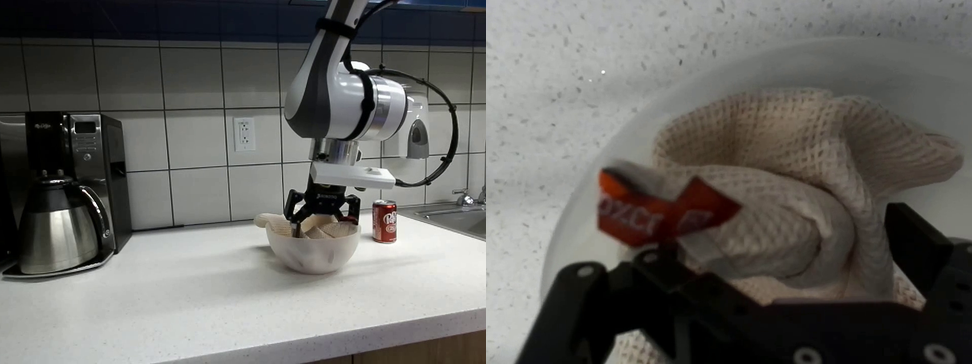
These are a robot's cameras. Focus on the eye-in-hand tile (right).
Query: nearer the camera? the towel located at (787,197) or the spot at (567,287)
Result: the spot at (567,287)
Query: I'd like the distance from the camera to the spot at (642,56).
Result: 17.1 cm
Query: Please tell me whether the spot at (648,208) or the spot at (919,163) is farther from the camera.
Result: the spot at (919,163)
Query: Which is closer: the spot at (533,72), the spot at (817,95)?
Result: the spot at (817,95)
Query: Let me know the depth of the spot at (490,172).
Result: 18.2 cm
